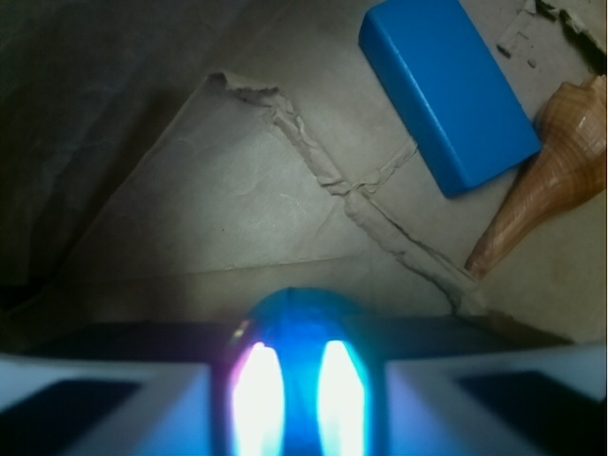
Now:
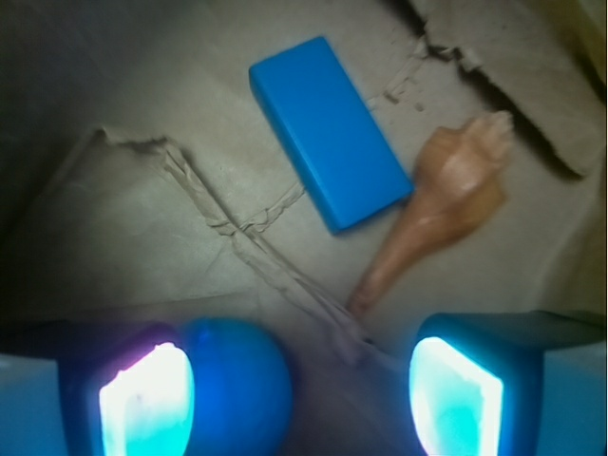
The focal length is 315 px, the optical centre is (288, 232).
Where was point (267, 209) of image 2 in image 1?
[379, 168]
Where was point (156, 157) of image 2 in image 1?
[265, 110]
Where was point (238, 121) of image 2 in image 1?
[345, 73]
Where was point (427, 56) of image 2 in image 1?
[535, 13]
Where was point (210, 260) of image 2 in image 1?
[320, 222]
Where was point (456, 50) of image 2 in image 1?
[562, 12]
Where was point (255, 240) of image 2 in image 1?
[370, 200]
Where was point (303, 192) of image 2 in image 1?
[415, 151]
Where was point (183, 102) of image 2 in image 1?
[286, 53]
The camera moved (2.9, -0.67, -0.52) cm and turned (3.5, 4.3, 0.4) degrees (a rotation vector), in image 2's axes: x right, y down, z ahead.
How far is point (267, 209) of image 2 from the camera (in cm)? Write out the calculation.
Match in image 1: (379, 168)
Lens distortion: small
With the camera's turn undone = (379, 168) rotated by (-3.5, -4.3, -0.4) degrees = (353, 188)
Shift in x = 353 − 267 = 86 px
Pixels from centre = 353 − 288 = 65 px
Depth = (focal length × move right − pixels from centre × move ahead) / shift = (315 × 2.9 − 65 × (-0.52)) / 86 = (913.5 − (-33.8)) / 86 = 947.3 / 86 = 11.0 cm
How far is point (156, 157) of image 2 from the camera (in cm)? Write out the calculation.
Match in image 1: (265, 110)
Lens distortion: small
With the camera's turn undone = (265, 110) rotated by (-3.5, -4.3, -0.4) degrees = (241, 131)
Shift in x = 241 − 156 = 85 px
Pixels from centre = 241 − 288 = -47 px
Depth = (focal length × move right − pixels from centre × move ahead) / shift = (315 × 2.9 − (-47) × (-0.52)) / 85 = (913.5 − 24.44) / 85 = 889.06 / 85 = 10.5 cm
